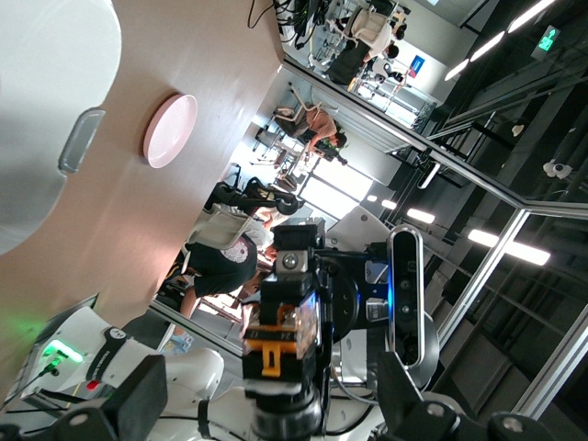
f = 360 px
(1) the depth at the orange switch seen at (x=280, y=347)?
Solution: 6.6 inches
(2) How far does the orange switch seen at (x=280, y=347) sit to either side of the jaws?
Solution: 0.1 inches right
